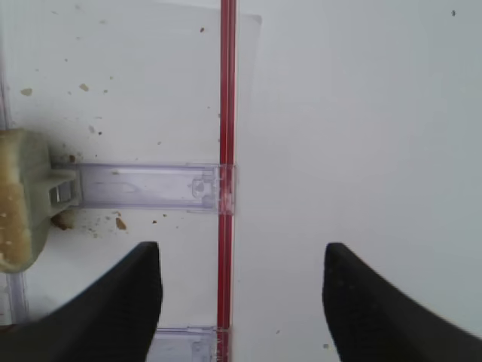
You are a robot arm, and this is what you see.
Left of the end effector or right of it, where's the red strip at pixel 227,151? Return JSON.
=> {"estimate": "left"}
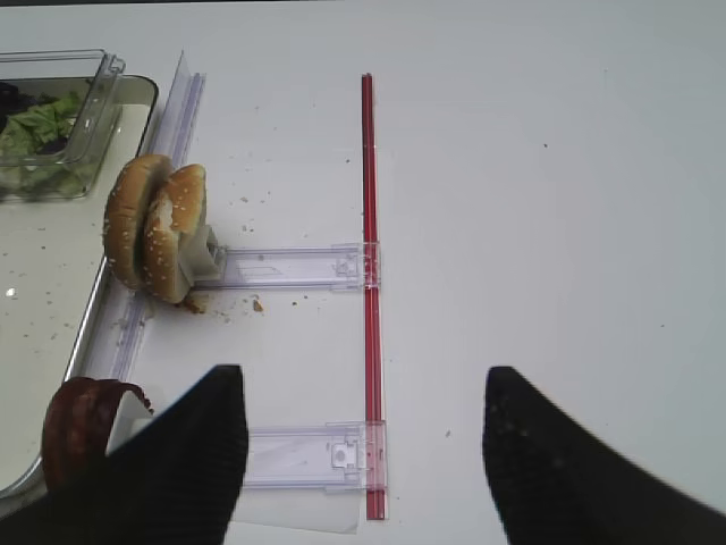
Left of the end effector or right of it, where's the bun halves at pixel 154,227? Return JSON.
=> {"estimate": "left"}
